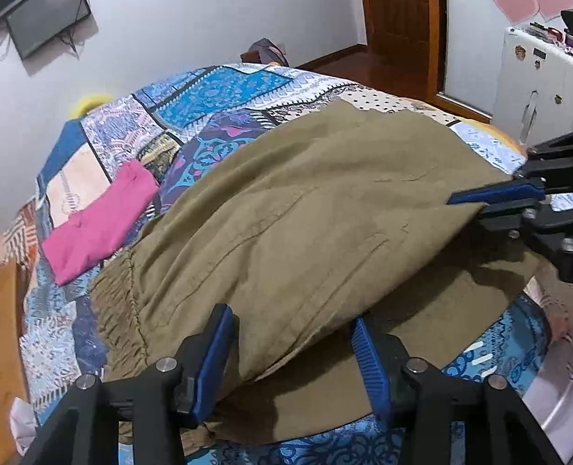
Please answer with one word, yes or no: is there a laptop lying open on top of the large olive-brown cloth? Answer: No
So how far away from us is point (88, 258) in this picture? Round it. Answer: Around 0.38 meters.
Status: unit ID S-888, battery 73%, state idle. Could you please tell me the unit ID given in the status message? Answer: The unit ID is S-888.
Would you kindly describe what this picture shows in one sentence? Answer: Black gripper parts reach over a bed with a patchwork-patterned cover, where a large olive-brown cloth lies spread out near a smaller pink one.
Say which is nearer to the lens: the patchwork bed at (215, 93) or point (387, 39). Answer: It looks like the patchwork bed at (215, 93) is nearer.
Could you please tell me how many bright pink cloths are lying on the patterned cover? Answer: There is one bright pink cloth lying on the patterned cover.
